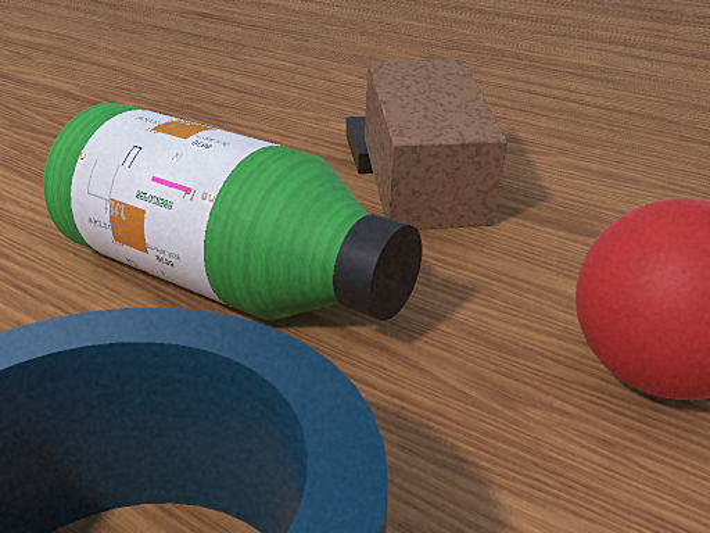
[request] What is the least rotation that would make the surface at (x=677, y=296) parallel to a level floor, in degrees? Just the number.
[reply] 63
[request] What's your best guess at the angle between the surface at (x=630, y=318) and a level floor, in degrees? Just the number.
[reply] 77
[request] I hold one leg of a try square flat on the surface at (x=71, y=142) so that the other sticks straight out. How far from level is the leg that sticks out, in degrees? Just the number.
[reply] 49
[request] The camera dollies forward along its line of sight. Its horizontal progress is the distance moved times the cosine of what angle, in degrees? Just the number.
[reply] 30
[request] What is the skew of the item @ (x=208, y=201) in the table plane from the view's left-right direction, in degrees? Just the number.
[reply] 34
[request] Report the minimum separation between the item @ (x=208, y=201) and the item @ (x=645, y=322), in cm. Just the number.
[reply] 4.8
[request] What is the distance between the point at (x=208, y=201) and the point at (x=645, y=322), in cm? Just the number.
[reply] 12.9
